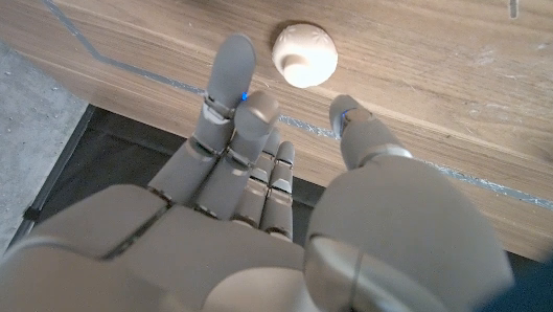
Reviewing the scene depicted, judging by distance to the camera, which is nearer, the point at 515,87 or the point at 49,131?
the point at 515,87

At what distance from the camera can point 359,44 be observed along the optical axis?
0.569 feet

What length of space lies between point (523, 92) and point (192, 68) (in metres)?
0.29

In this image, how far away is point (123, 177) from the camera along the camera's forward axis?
51.4 cm

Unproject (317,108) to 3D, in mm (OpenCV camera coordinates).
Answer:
(44, -49, 265)

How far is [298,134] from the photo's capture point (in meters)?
0.34

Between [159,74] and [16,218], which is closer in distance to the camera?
[159,74]

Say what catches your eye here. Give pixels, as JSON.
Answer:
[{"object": "small pale ring", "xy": [304, 53]}]

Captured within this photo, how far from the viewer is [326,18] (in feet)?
0.54

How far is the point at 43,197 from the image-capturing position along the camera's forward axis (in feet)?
1.63

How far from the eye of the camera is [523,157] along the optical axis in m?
0.23

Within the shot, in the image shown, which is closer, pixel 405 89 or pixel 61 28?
pixel 405 89

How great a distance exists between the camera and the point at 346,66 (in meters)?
0.20

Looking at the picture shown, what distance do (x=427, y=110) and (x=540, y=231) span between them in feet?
1.18

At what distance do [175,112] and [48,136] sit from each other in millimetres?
337

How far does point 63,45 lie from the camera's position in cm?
31.9

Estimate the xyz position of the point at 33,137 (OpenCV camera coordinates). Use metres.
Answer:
(-0.511, -0.036, 0.464)

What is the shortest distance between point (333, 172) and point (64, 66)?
0.51m
